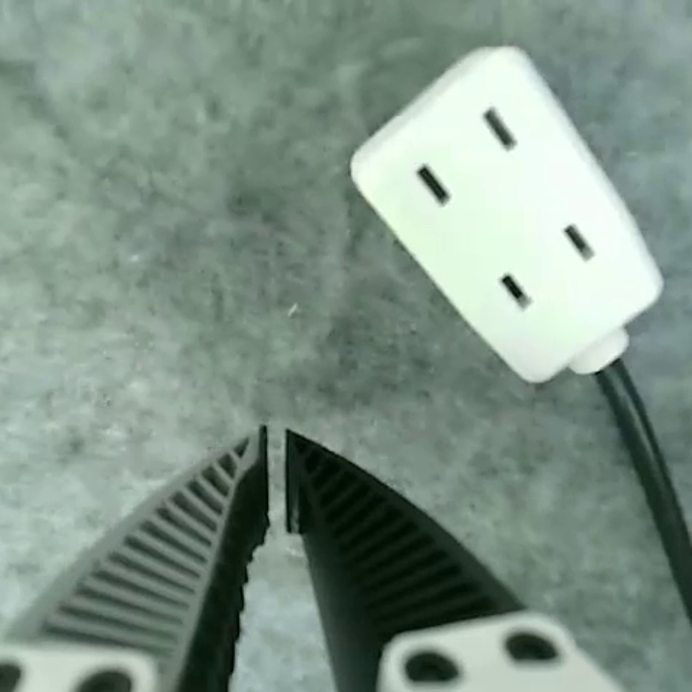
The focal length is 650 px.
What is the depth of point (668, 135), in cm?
11.7
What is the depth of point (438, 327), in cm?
12.7
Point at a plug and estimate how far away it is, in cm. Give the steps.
Position in the image: (483, 177)
Endpoints: (442, 289), (597, 160)
Size in the image = √((597 − 442)² + (289 − 160)²) = 202 px
True size ≈ 2.9 cm
Depth = focal length × true size / size in the image = 650 × 2.9 / 202 = 9.3 cm
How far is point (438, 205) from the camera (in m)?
0.098
